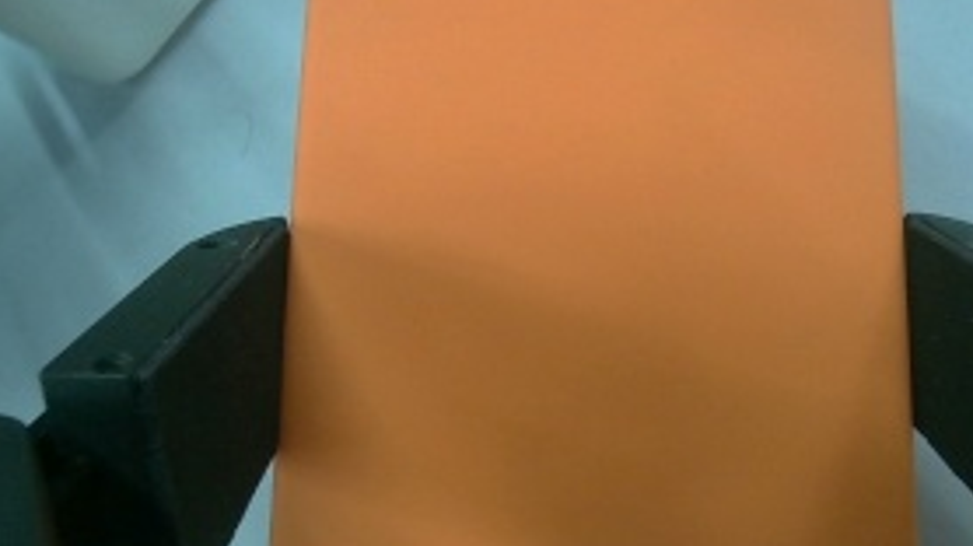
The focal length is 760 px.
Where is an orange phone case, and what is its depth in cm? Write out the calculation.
Position in the image: (596, 509)
Edge pixels: (292, 276), (901, 276)
Size in pixels = 901 - 292 = 609 px
Actual size ≈ 7.2 cm
Depth = focal length × actual size / size in pixels = 760 × 7.2 / 609 = 9.0 cm
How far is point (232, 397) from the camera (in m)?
0.077
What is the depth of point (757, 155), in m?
0.090
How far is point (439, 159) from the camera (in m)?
0.091
